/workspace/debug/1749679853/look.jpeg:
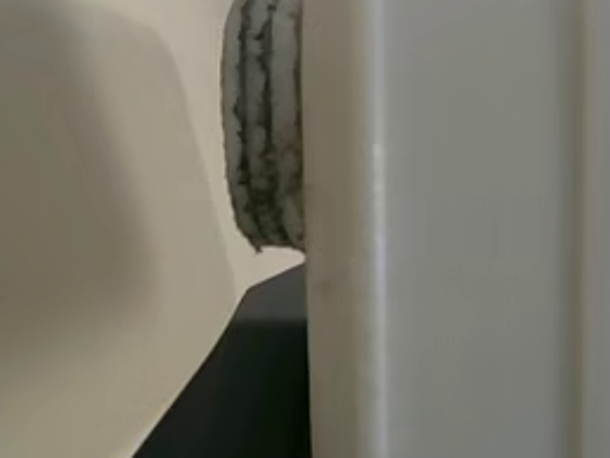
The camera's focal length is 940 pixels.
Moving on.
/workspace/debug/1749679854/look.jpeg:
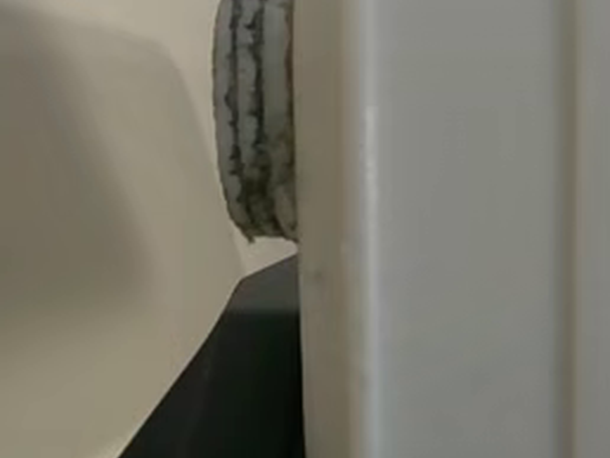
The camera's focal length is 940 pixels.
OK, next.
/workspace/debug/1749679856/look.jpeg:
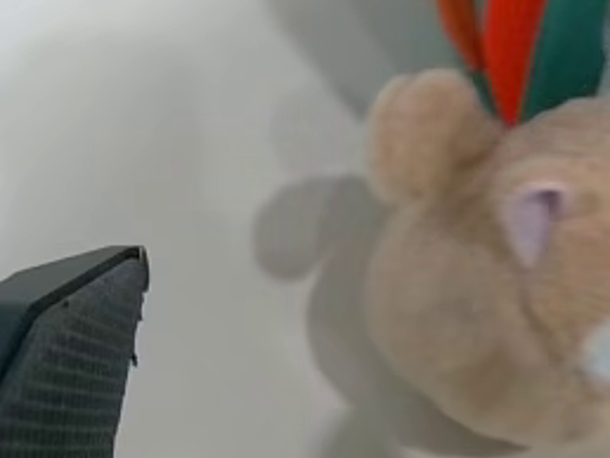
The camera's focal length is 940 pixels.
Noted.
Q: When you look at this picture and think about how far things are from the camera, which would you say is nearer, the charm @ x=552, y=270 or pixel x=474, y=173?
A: The charm @ x=552, y=270.
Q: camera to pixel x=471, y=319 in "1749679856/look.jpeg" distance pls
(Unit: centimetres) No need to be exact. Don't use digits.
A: Fifteen centimetres.
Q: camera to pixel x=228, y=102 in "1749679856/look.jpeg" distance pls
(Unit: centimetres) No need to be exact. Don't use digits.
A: Twenty-four centimetres.
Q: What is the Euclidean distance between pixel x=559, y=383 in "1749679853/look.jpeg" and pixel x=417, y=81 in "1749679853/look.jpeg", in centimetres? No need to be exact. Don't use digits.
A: Two centimetres.
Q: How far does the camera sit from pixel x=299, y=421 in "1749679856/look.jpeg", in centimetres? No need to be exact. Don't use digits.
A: Eighteen centimetres.
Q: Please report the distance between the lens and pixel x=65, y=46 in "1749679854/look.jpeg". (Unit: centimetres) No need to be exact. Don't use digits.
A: Twenty-one centimetres.
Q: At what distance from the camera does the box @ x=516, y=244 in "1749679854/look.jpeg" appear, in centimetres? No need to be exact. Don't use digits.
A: Six centimetres.
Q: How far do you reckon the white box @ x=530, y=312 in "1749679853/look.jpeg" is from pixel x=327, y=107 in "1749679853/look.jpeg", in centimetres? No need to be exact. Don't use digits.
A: Two centimetres.
